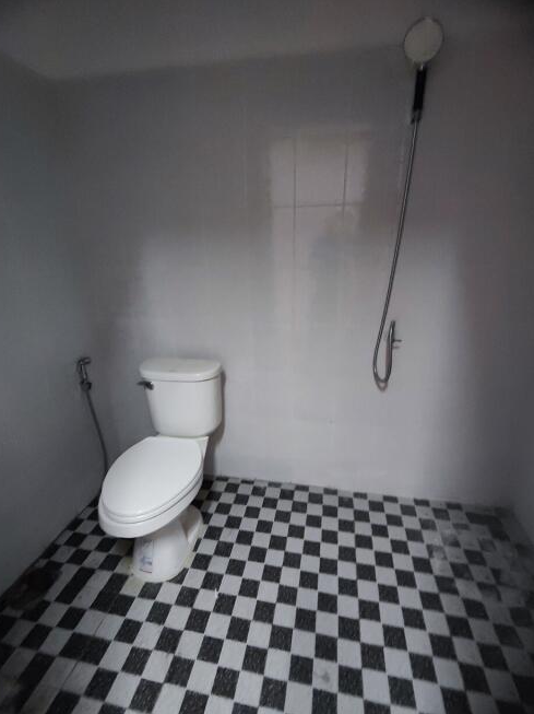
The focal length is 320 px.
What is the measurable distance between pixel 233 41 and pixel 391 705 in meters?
2.21

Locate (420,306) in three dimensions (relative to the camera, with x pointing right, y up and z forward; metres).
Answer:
(0.65, 0.21, 1.35)

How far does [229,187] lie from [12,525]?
5.30ft

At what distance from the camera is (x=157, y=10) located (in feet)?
3.70

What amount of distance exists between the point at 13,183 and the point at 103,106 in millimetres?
482

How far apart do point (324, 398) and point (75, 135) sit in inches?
63.4

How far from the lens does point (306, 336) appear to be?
57.9 inches

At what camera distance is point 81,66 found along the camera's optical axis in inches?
49.7

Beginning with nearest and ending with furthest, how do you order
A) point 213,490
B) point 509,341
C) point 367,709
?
point 367,709 → point 509,341 → point 213,490

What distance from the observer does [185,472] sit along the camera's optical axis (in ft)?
4.07

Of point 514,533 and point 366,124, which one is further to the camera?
point 514,533

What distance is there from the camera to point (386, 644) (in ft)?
3.48

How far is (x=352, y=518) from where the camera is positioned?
1.55 m

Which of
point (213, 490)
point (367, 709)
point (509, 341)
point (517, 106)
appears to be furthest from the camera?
point (213, 490)

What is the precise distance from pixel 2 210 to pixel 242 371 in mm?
1134

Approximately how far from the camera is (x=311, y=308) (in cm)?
142

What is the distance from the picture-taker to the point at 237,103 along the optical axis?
4.03ft

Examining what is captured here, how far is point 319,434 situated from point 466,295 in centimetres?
91

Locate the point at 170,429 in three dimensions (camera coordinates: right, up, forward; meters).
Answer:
(-0.45, -0.34, 1.50)

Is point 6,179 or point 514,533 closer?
point 6,179

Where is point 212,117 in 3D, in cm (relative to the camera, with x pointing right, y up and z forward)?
(-22, 95, 126)

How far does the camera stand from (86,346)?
5.23ft

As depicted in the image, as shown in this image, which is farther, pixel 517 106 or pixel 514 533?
pixel 514 533
